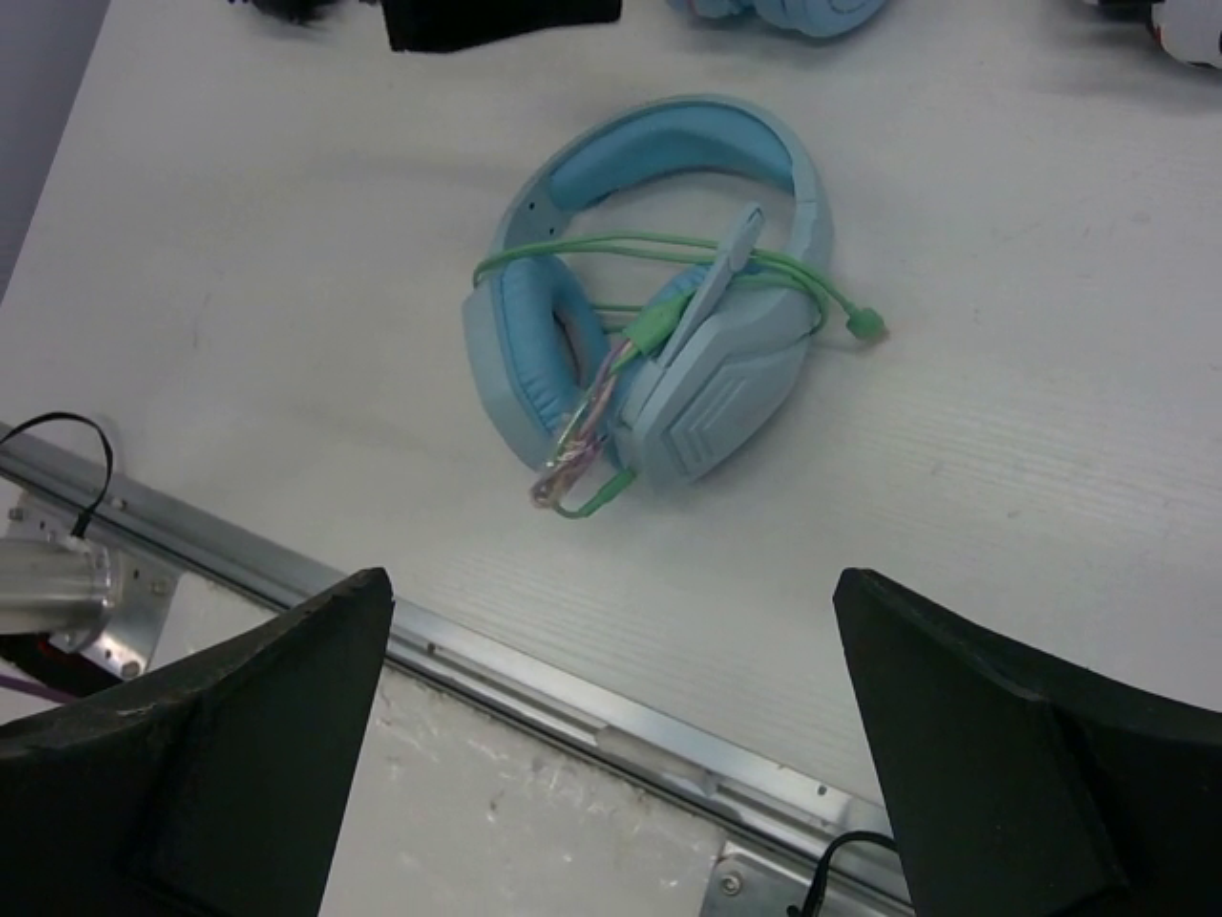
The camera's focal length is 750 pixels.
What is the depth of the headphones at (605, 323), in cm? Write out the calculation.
Real size: about 17.9 cm
Edges: (479, 387), (827, 213)
Apparent size = sqrt((827 - 479)^2 + (387 - 213)^2) = 389 px
Distance from the camera = focal length * real size / apparent size = 750 * 17.9 / 389 = 34.5 cm
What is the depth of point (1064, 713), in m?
0.075
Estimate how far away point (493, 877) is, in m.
0.400
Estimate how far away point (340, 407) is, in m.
0.502
